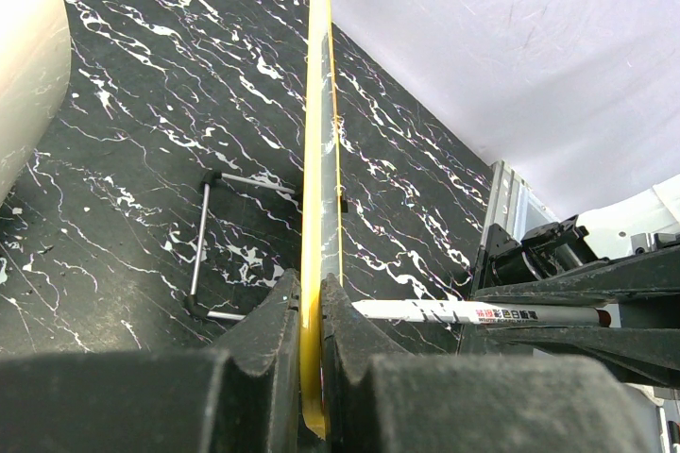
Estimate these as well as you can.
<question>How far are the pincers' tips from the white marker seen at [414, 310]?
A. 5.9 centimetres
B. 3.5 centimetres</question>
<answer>A. 5.9 centimetres</answer>
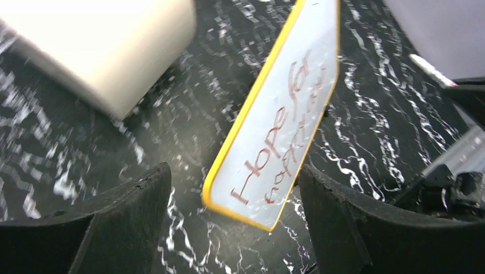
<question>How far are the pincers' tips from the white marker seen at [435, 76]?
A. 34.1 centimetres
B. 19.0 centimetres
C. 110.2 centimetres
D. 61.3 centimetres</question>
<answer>A. 34.1 centimetres</answer>
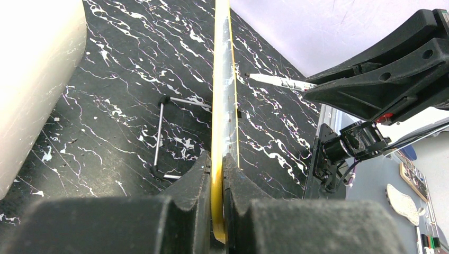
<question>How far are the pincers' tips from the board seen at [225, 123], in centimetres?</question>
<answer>2.3 centimetres</answer>
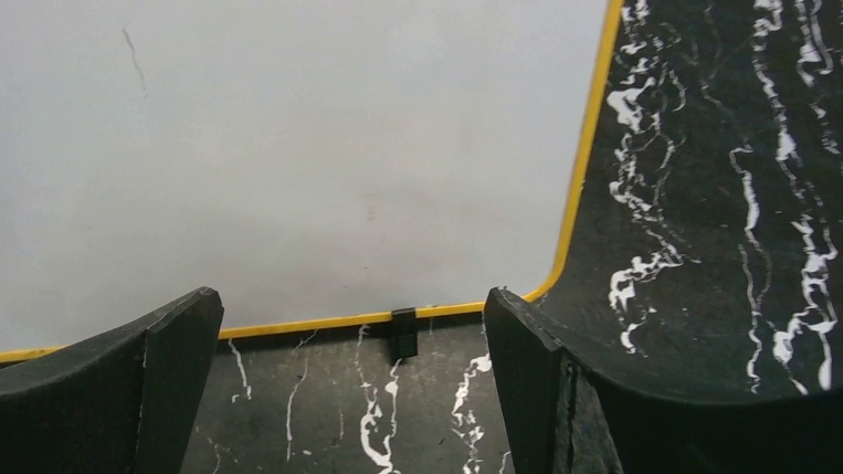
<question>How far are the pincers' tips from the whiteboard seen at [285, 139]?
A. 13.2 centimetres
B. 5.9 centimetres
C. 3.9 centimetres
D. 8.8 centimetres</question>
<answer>D. 8.8 centimetres</answer>
